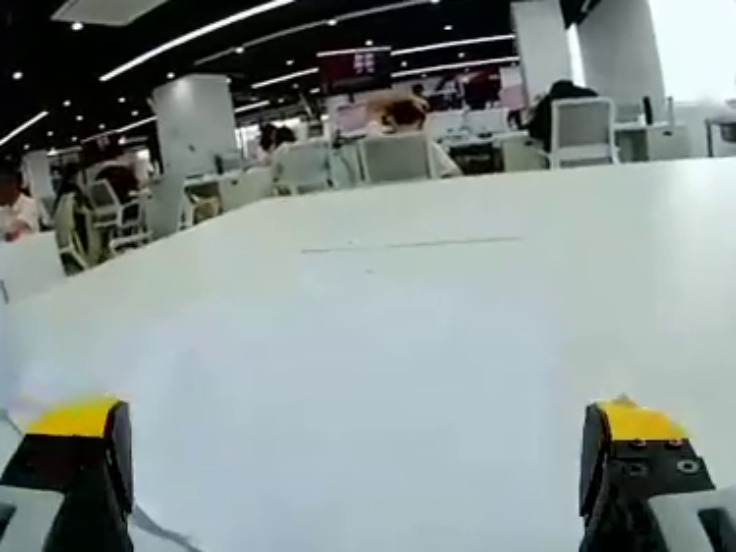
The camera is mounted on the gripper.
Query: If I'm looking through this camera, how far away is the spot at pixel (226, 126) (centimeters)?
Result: Estimated at 550.0 centimeters.
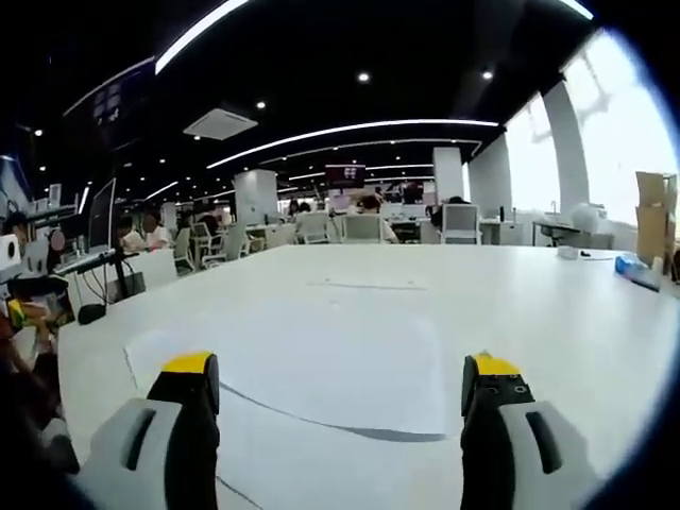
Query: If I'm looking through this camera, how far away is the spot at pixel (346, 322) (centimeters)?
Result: Estimated at 34.0 centimeters.
